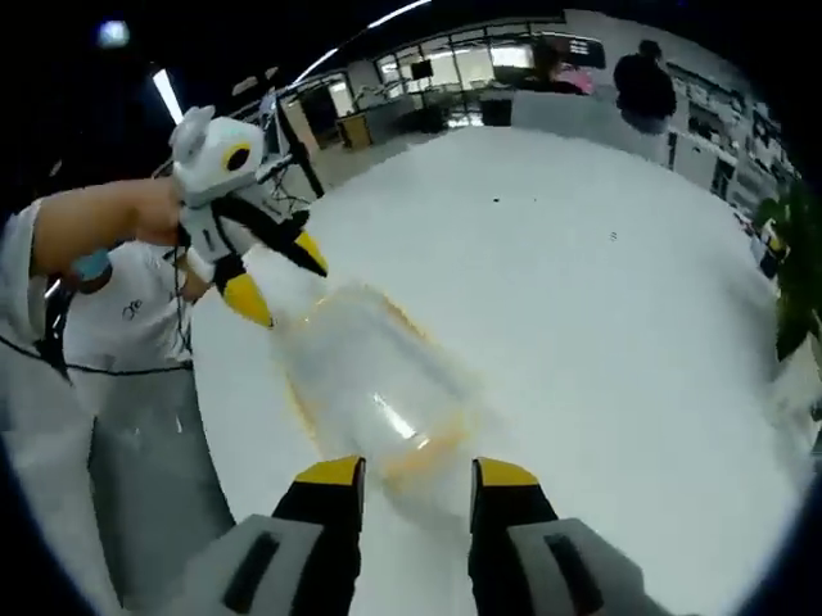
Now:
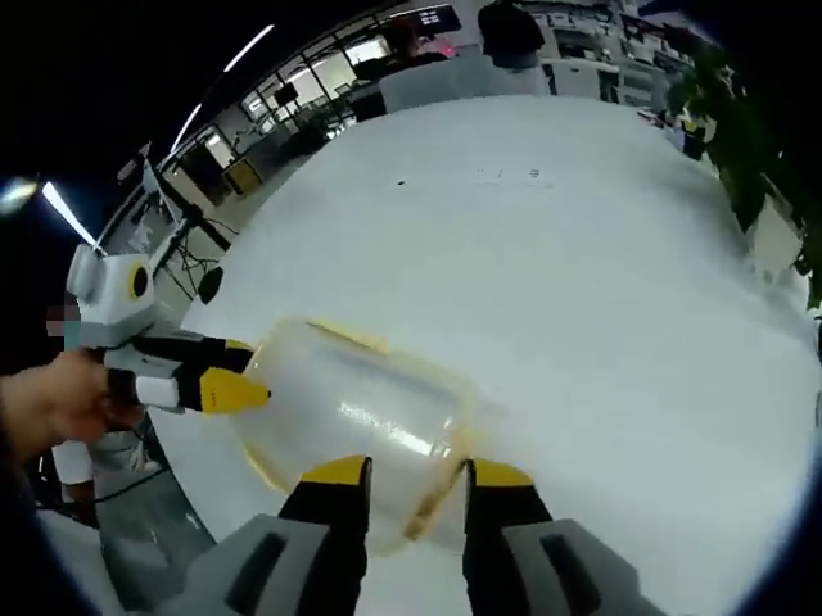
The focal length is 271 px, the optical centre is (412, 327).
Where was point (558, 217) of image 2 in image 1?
[617, 282]
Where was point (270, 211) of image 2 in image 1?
[372, 176]
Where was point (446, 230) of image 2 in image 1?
[517, 255]
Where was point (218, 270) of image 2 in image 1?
[306, 213]
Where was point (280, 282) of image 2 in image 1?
[359, 243]
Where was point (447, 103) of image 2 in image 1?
[566, 137]
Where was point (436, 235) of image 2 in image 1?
[507, 256]
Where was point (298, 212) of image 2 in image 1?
[397, 188]
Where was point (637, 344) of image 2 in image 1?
[633, 420]
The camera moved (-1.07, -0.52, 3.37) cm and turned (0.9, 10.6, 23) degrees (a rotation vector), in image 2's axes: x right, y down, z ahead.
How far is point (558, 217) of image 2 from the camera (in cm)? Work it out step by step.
Same point in image 1: (617, 282)
Lens distortion: too large to triangulate
Depth ≈ 25.9 cm
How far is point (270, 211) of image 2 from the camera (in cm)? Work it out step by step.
Same point in image 1: (372, 176)
Lens distortion: too large to triangulate
Depth ≈ 58.2 cm
